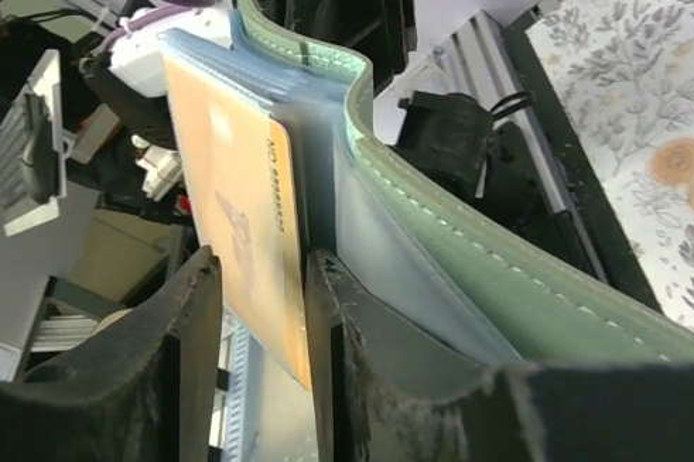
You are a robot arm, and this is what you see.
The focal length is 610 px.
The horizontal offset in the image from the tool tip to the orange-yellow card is 0.6 cm left.
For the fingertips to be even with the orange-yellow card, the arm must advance 1.2 cm.
